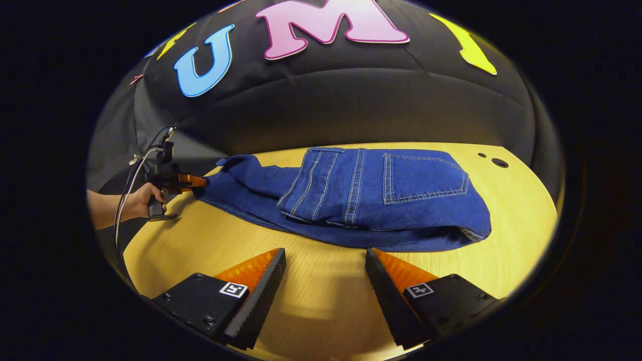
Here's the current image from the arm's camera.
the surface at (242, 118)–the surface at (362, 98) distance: 374 mm.
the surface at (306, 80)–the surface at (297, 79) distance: 25 mm.
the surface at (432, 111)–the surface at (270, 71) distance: 436 mm.
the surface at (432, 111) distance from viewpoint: 300 mm.
